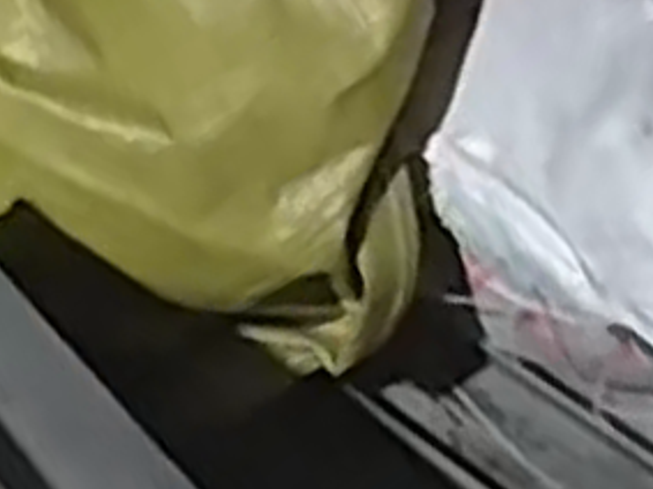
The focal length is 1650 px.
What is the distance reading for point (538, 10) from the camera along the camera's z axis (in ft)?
3.420

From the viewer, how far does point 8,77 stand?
0.965 meters

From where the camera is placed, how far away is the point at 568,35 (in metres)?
1.026

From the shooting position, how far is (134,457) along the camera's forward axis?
0.764 meters

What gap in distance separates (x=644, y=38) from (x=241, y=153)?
10.20 inches

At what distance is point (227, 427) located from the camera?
3.630 feet

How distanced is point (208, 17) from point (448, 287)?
0.250m

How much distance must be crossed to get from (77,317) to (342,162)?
0.224 metres

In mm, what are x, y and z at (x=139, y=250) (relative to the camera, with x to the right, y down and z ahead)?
(-113, 3, 994)

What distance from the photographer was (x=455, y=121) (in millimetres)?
1025

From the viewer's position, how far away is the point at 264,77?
0.951 meters

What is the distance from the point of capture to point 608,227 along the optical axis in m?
0.964

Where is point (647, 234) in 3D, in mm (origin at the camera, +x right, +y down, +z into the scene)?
(184, -6, 955)

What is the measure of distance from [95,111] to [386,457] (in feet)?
1.085

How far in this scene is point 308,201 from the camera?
38.12 inches

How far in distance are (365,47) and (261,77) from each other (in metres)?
0.063

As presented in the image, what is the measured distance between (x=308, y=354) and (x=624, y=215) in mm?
227

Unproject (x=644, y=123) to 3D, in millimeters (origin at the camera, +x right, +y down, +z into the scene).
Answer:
(189, -72, 982)
